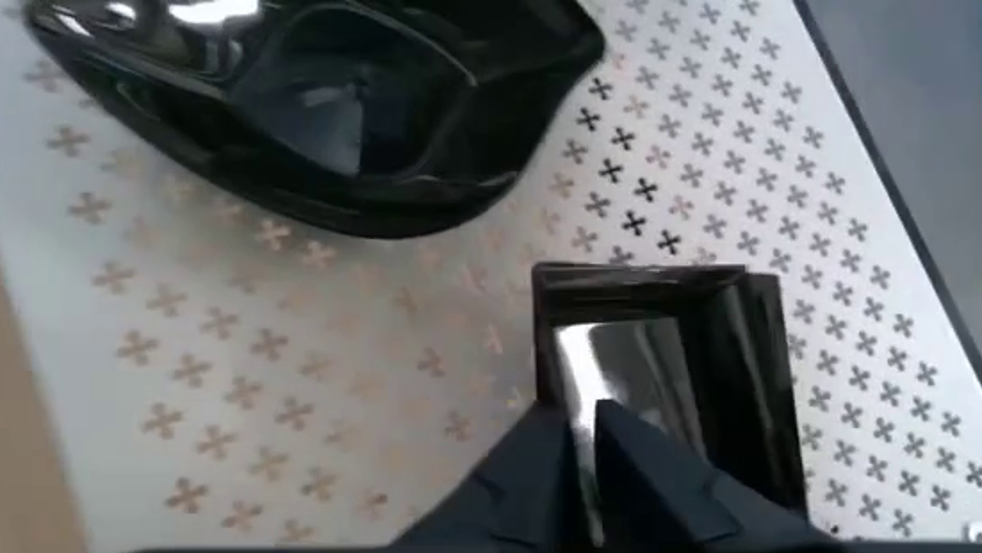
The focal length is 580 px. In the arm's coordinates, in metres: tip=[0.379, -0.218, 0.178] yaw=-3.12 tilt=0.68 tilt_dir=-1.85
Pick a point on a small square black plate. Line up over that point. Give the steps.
Small square black plate: pixel (669, 382)
Where the gripper would land: (542, 433)
Error right in the image ~ 0.025 m
Error up in the image ~ 0.009 m
Image right, in the arm's axes = (cos(yaw), sin(yaw)) = (cos(-3.12), sin(-3.12)) = (-1.000, -0.022)
Image up, in the arm's axes = (-sin(yaw), cos(yaw)) = (0.022, -1.000)
Move = error right * image right + error up * image up = 0.025 * (-1.000, -0.022) + 0.009 * (0.022, -1.000) = (-0.025, -0.010) m
Target = tip + move = (0.379, -0.218) + (-0.025, -0.010) = (0.354, -0.228) m
Length of the move = sqrt((-0.025)**2 + (-0.010)**2) = 0.027 m
Already lined up (within 0.02 m)? 0.027 >= 0.02, so no
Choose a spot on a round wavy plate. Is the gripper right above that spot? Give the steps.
Round wavy plate: pixel (328, 107)
Where the gripper would land: (542, 433)
Error right in the image ~ -0.053 m
Error up in the image ~ 0.063 m
Image right, in the arm's axes = (cos(yaw), sin(yaw)) = (cos(-3.12), sin(-3.12)) = (-1.000, -0.022)
Image up, in the arm's axes = (-sin(yaw), cos(yaw)) = (0.022, -1.000)
Move = error right * image right + error up * image up = -0.053 * (-1.000, -0.022) + 0.063 * (0.022, -1.000) = (0.054, -0.062) m
Target = tip + move = (0.379, -0.218) + (0.054, -0.062) = (0.433, -0.280) m
Length of the move = sqrt(0.054**2 + (-0.062)**2) = 0.082 m
Lined up (within 0.02 m)? 0.082 >= 0.02, so no
